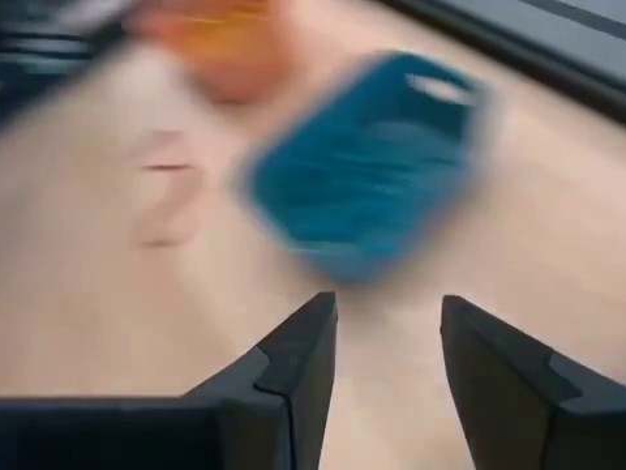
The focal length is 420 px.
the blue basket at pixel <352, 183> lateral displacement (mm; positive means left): 12
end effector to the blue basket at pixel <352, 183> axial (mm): 206
